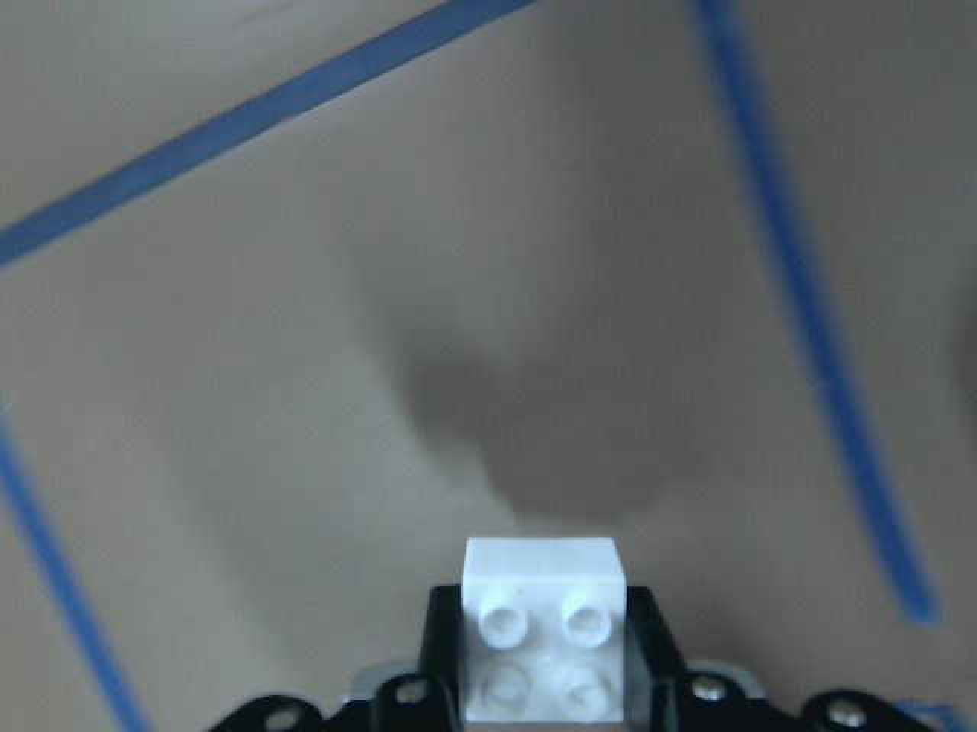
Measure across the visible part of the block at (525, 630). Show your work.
True span: about 3.1 cm
Endpoints: (464, 630), (622, 630)
Span in the image = 622 - 464 = 158 px
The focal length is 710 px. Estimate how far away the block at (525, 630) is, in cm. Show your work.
Distance = focal length * true span / span in the image = 710 * 3.1 / 158 = 13.9 cm
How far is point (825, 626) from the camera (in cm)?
21.3
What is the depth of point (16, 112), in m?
0.212
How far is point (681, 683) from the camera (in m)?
0.115
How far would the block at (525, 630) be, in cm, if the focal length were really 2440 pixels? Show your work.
Distance = focal length * true span / span in the image = 2440 * 3.1 / 158 = 47.9 cm
